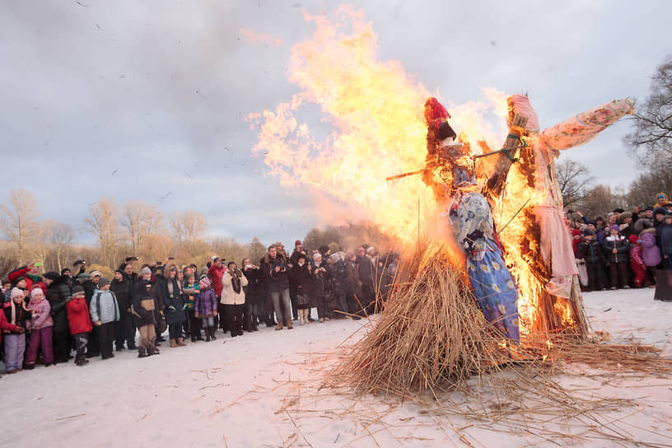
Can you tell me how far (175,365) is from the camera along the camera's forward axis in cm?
564

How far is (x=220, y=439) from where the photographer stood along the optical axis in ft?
8.46

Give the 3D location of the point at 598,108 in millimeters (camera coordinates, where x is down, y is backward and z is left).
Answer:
(-1061, -3355, -2406)

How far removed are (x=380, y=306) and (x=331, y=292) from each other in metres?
6.29

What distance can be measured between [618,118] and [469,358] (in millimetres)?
2517

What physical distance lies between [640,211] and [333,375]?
1033 cm

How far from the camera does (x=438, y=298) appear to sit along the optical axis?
3193 mm

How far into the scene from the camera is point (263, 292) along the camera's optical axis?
32.4 ft

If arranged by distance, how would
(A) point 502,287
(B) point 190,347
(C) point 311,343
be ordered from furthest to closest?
1. (B) point 190,347
2. (C) point 311,343
3. (A) point 502,287

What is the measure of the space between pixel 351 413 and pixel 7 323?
721 cm

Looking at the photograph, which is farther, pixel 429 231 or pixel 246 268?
pixel 246 268

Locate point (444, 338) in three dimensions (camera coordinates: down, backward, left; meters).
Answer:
(0.92, -2.94, -0.87)

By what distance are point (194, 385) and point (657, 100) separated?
24563 millimetres

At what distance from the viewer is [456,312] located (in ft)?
10.0

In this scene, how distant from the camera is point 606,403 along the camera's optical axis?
242 cm

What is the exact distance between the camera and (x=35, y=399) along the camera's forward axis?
182 inches

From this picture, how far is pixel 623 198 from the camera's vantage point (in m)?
44.0

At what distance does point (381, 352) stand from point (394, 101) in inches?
108

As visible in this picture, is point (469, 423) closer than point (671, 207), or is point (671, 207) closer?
point (469, 423)

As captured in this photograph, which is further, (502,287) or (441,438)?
(502,287)

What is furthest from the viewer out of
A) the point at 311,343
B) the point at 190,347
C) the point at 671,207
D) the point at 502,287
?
the point at 671,207

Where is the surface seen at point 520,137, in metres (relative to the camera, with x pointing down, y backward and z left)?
(-0.87, -3.68, -1.85)

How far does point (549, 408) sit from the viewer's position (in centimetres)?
243
